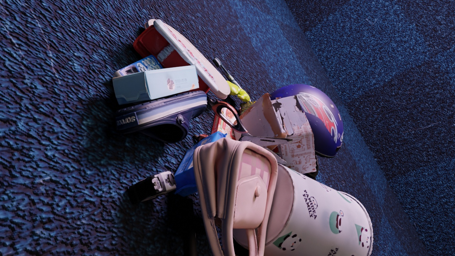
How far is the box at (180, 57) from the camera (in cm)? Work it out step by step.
Edge pixels: (139, 35), (228, 91)
Physical size ≈ 23.5 cm
Size in the image = √((228 − 139)² + (91 − 35)²) = 105 px
Focal length ≈ 330 px
Depth = focal length × physical size ÷ size in the image = 330 × 23.5 ÷ 105 = 73.9 cm
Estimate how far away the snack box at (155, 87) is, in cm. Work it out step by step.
Edge pixels: (114, 91), (197, 76)
Physical size ≈ 16.2 cm
Size in the image = √((197 − 114)² + (91 − 76)²) = 84 px
Depth = focal length × physical size ÷ size in the image = 330 × 16.2 ÷ 84 = 63.6 cm
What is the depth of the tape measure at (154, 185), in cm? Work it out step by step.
Edge pixels: (128, 196), (174, 177)
Physical size ≈ 8.2 cm
Size in the image = √((174 − 128)² + (196 − 177)²) = 50 px
Depth = focal length × physical size ÷ size in the image = 330 × 8.2 ÷ 50 = 54.1 cm
